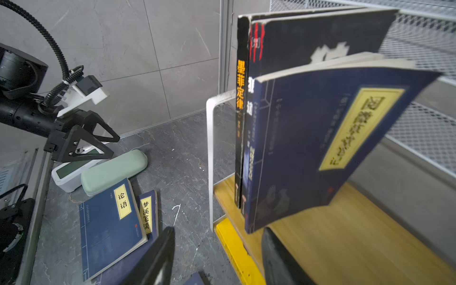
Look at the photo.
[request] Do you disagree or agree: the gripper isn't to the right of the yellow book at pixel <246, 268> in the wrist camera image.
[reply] agree
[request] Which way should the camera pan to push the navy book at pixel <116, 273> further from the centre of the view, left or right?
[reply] right
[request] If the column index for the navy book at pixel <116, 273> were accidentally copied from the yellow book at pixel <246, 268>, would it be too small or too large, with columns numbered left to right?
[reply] too large
